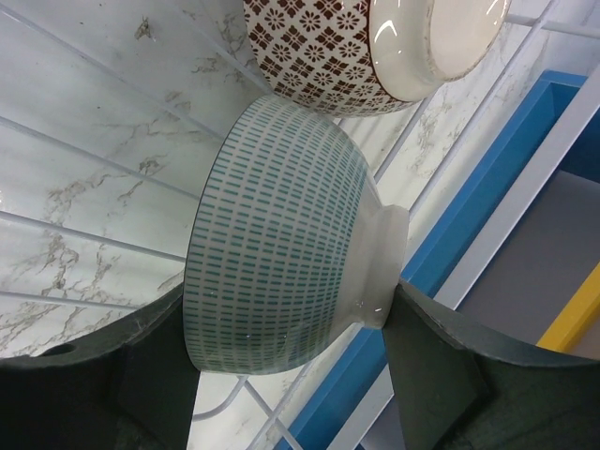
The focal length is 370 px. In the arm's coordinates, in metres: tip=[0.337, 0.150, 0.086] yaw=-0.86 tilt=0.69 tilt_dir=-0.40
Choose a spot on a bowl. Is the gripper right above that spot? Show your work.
Bowl: pixel (296, 250)
Where the gripper would land: (210, 202)
Error right in the image ≈ -0.015 m, after correcting for the viewing angle (in raw pixels, the point is right of the landing spot)
Error up in the image ≈ 0.034 m, after correcting for the viewing angle (in raw pixels, the point is below the landing spot)
Image right, in the arm's axes = (cos(yaw), sin(yaw)) = (cos(-0.86), sin(-0.86)) = (0.652, -0.758)
Image up, in the arm's axes = (-sin(yaw), cos(yaw)) = (0.758, 0.652)
Move = error right × image right + error up × image up = -0.015 × (0.652, -0.758) + 0.034 × (0.758, 0.652) = (0.016, 0.034) m
New position = tip + move = (0.337, 0.150) + (0.016, 0.034) = (0.353, 0.184) m
Length of the move = √(0.016² + 0.034²) = 0.038 m
Lined up (within 0.02 m)? 0.038 ≥ 0.02, so no
